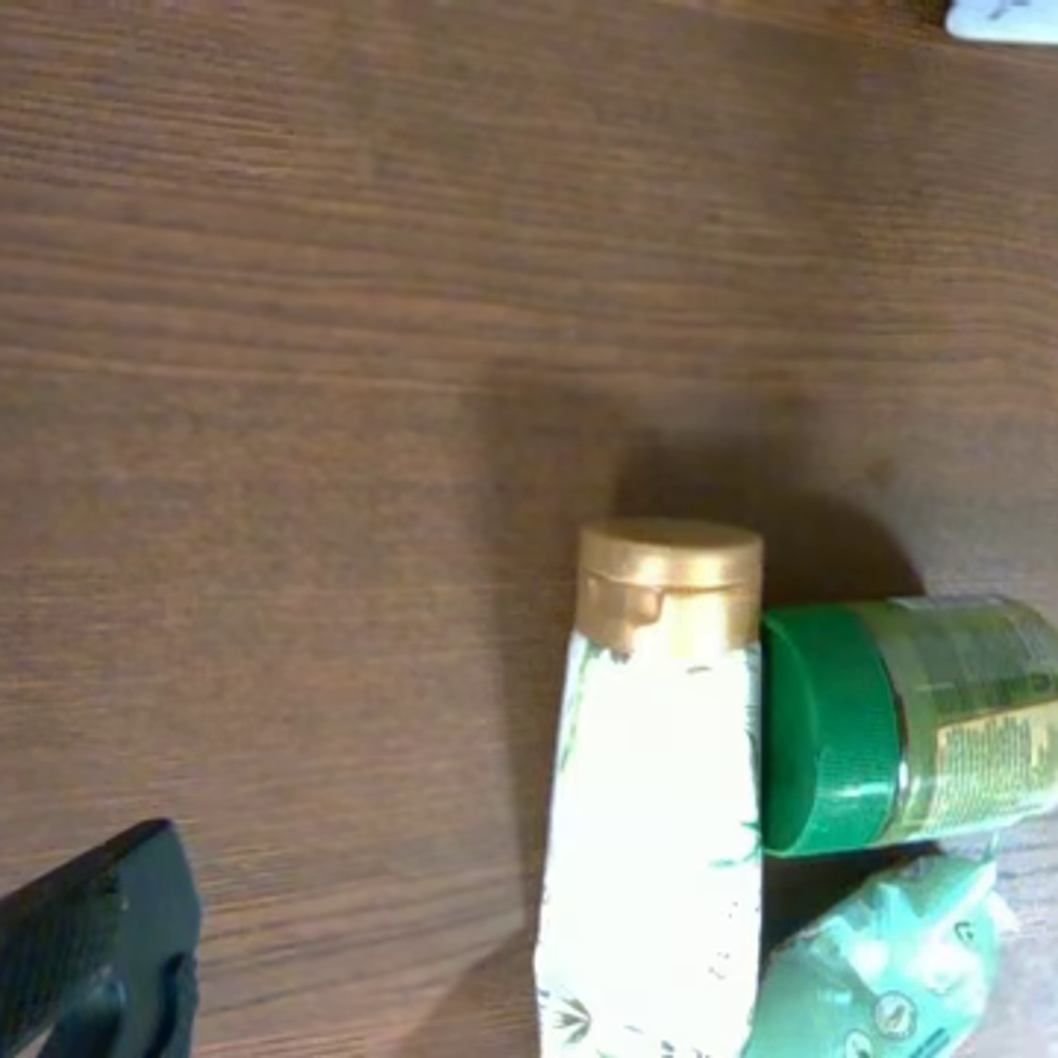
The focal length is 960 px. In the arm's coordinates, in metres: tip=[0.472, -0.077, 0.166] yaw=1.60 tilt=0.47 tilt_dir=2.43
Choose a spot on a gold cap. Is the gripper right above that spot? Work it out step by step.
Gold cap: pixel (665, 571)
Where the gripper would land: (456, 584)
Error right in the image ≈ 0.042 m
Error up in the image ≈ 0.009 m
Image right, in the arm's axes = (cos(yaw), sin(yaw)) = (cos(1.60), sin(1.60)) = (-0.029, 1.000)
Image up, in the arm's axes = (-sin(yaw), cos(yaw)) = (-1.000, -0.029)
Move = error right × image right + error up × image up = 0.042 × (-0.029, 1.000) + 0.009 × (-1.000, -0.029) = (-0.010, 0.042) m
Target = tip + move = (0.472, -0.077) + (-0.010, 0.042) = (0.462, -0.035) m
Length of the move = √((-0.010)² + 0.042²) = 0.043 m
Lined up (within 0.02 m)? 0.043 ≥ 0.02, so no
